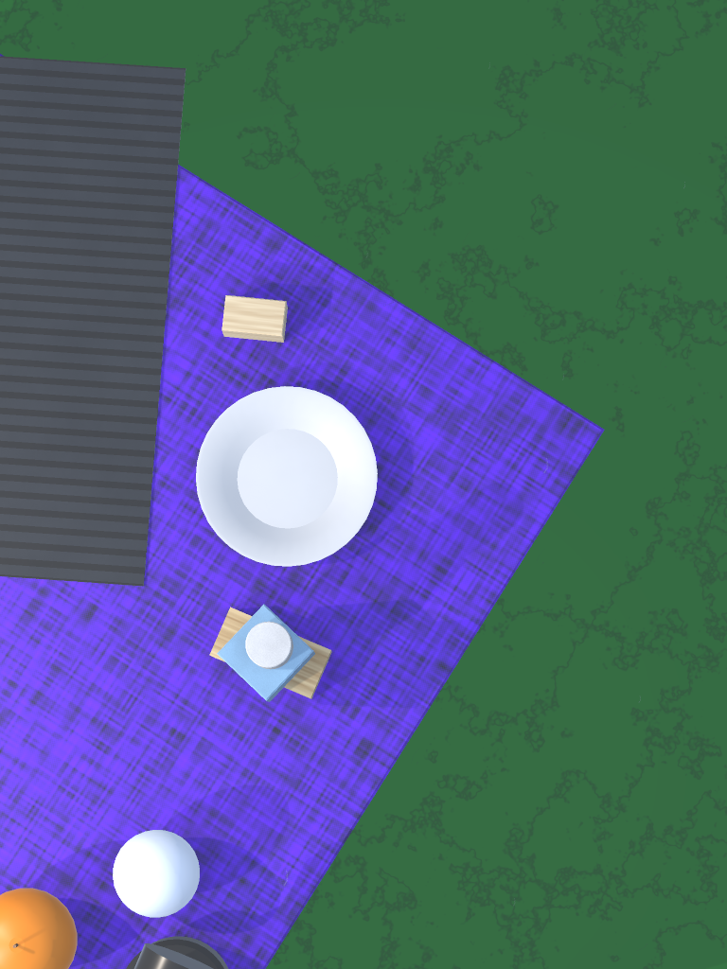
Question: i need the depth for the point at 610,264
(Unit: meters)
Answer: 2.63

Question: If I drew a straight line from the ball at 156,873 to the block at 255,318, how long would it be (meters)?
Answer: 0.44

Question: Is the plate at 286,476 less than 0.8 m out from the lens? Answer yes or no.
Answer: no

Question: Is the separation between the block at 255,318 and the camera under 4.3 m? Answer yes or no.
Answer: yes

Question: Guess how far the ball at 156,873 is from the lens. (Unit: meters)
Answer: 1.65

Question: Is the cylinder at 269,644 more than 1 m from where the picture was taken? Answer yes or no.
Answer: yes

